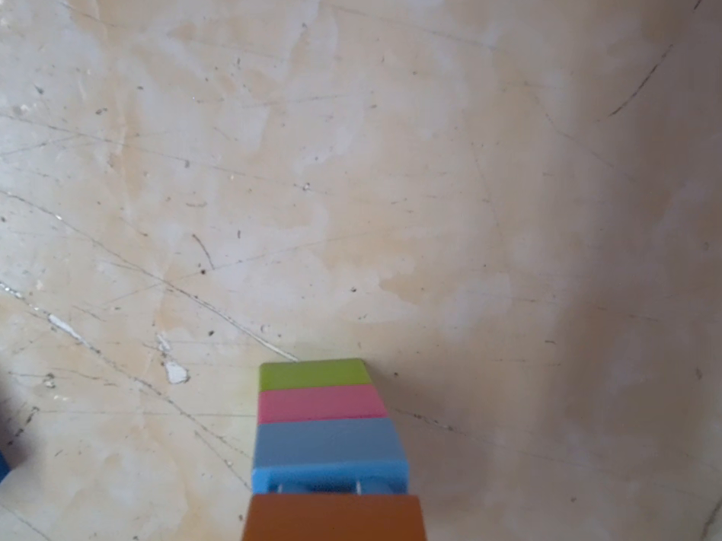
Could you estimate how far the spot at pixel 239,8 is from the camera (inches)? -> About 5.3 in.
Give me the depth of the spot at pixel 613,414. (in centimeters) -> About 17.8 cm.
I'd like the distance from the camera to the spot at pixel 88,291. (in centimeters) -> About 13.9 cm.
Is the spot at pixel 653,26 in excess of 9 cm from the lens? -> Yep.
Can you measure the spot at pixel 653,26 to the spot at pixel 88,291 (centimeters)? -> About 17.3 cm.
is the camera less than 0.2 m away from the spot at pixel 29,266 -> Yep.
